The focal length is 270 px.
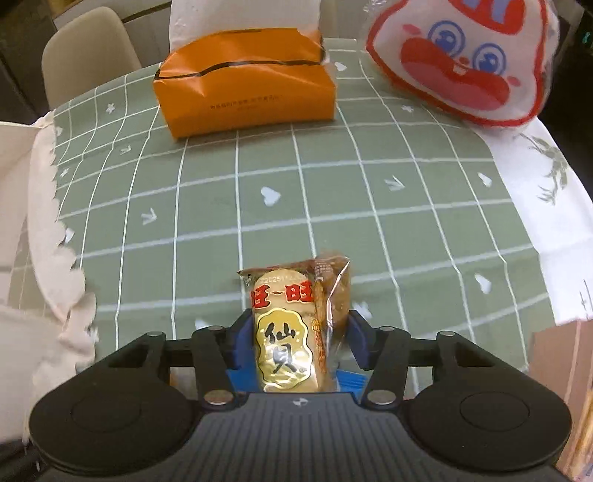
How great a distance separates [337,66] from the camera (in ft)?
0.93

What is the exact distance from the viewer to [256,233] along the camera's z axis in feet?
0.64

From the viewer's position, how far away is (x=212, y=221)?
19.9cm

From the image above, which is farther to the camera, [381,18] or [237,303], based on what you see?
[381,18]

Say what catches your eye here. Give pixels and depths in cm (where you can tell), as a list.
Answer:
- rabbit-face bag (467, 63): 18.6 cm
- brown cardboard box (556, 356)
- orange tissue box (245, 96): 19.9 cm
- yellow rice-cracker packet (293, 334): 12.5 cm

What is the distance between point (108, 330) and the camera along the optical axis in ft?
0.54

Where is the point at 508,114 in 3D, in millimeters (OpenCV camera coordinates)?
(226, -148, 208)

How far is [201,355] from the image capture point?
77mm

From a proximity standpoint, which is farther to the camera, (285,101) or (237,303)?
(285,101)

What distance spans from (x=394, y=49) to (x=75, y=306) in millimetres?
369

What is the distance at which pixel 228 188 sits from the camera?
210 mm

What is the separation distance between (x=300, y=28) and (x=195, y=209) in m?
0.18

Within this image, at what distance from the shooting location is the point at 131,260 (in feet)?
0.61

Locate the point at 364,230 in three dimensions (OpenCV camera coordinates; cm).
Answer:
(4.6, -1.5, 19.4)

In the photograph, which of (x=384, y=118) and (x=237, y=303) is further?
(x=384, y=118)

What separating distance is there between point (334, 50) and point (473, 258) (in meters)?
0.30

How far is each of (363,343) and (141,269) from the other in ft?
0.55

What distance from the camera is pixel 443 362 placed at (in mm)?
66
